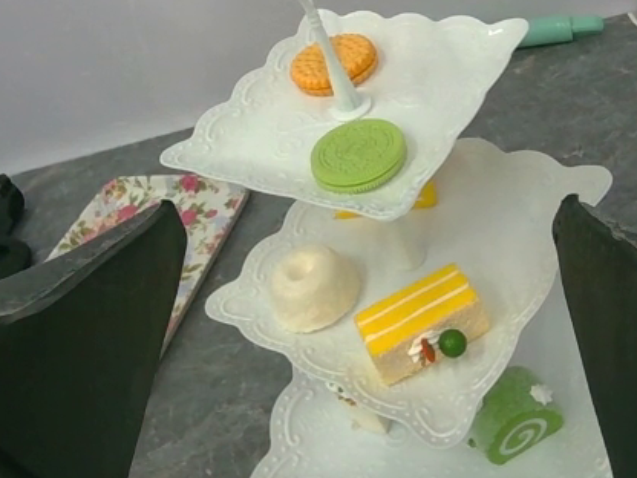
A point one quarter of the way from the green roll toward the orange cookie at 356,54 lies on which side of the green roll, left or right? Left.
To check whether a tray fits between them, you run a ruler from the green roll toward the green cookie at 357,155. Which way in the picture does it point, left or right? Left.
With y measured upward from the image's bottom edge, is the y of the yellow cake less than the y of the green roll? No.
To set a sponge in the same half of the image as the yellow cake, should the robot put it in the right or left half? Right.
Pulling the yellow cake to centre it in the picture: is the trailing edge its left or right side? Right.
